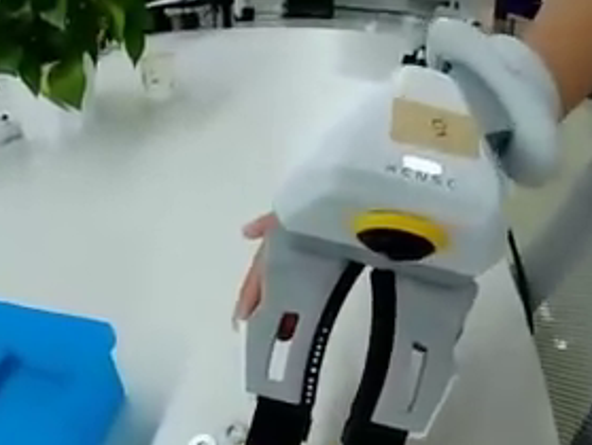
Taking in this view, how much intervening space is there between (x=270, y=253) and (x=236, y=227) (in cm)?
23.9

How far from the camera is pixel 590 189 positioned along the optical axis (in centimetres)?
30.2

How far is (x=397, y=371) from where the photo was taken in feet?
0.513

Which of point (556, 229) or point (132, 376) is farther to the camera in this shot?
point (556, 229)

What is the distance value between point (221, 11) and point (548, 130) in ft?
6.262

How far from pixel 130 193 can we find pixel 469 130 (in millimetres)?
417

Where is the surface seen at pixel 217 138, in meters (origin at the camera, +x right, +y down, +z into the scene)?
(-0.106, -0.116, 0.597)

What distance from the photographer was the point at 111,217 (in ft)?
1.396

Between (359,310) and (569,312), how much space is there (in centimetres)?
16.9

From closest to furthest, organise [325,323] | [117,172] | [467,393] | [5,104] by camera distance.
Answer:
[325,323] < [467,393] < [117,172] < [5,104]

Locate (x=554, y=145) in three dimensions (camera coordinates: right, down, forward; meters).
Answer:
(0.080, -0.026, 0.121)

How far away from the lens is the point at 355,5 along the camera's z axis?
592.6 centimetres

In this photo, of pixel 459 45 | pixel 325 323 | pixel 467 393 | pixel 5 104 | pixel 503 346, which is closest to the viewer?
pixel 459 45

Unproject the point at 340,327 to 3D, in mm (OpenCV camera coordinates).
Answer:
(31, 71, 298)

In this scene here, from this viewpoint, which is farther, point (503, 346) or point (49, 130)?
point (49, 130)

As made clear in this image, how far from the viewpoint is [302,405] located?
0.156 meters

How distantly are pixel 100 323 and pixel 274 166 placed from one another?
32.6cm

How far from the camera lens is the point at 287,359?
162mm

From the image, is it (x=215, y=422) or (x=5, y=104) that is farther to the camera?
(x=5, y=104)

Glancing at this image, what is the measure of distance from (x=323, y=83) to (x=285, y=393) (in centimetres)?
77.8

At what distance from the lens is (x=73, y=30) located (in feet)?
1.652

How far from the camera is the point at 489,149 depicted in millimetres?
119

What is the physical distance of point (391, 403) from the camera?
0.153m
